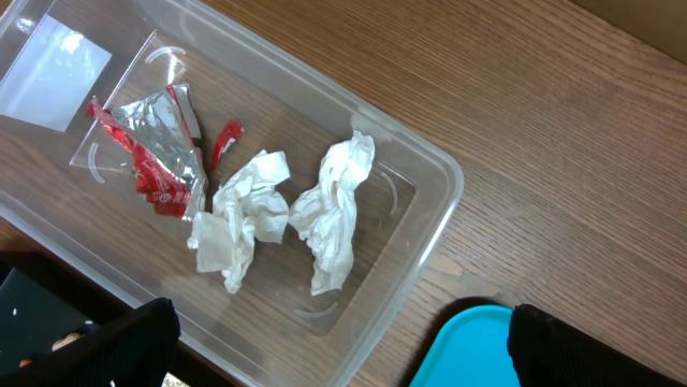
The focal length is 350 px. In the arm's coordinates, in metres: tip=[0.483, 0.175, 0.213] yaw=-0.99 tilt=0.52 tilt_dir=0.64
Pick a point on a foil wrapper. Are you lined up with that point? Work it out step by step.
Foil wrapper: at (151, 125)
Going straight down, the gripper lands at: (351, 251)
Error right in the image ≈ -0.180 m
Error up in the image ≈ 0.109 m
Image right, in the arm's axes = (cos(yaw), sin(yaw)) = (cos(-0.99), sin(-0.99)) = (0.549, -0.836)
Image up, in the arm's axes = (-sin(yaw), cos(yaw)) = (0.836, 0.549)
Move = error right * image right + error up * image up = -0.180 * (0.549, -0.836) + 0.109 * (0.836, 0.549) = (-0.008, 0.210) m
Goal = tip + move = (0.483, 0.175) + (-0.008, 0.210) = (0.475, 0.385) m
Distance to move = sqrt((-0.008)^2 + 0.210^2) = 0.210 m
Lined up (within 0.02 m)? 0.210 >= 0.02, so no
